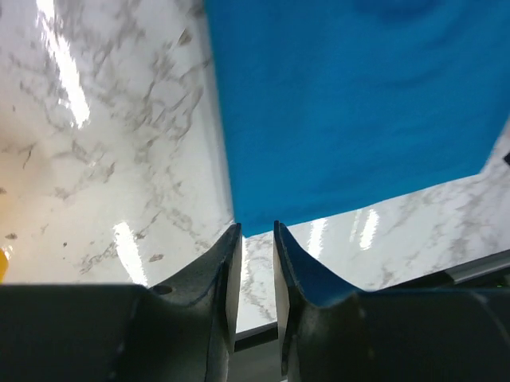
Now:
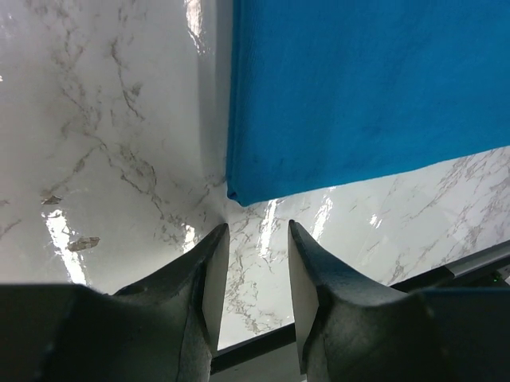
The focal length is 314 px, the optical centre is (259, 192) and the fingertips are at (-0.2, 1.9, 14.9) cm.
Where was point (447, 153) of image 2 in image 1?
[396, 191]
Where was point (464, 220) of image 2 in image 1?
[441, 235]
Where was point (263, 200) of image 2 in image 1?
[257, 234]
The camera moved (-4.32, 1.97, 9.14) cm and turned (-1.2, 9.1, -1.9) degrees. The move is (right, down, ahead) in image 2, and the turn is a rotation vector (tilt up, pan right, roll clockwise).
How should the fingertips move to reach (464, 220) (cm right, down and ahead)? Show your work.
In image 1: (441, 235)
Lens distortion: small
Corrected for the turn = (441, 235) rotated by (1.2, -9.1, 1.9) degrees = (378, 230)
Parallax in x = 378 - 464 = -86 px
Pixels from centre = 378 - 259 = 119 px
Depth = (focal length × move right - pixels from centre × move ahead) / parallax = (314 × (-4.32) - 119 × 9.14) / (-86) = (-1356.48 - 1087.66) / (-86) = -2444.14 / (-86) = 28.4 cm
Right of the camera ≈ 18.7 cm
Down from the camera ≈ 2.6 cm
Offset = (right, down, depth) - fingertips = (18.7, 2.6, 28.4) - (-0.2, 1.9, 14.9) = (18.9, 0.7, 13.5) cm
Would the fingertips close on that exact spot? no
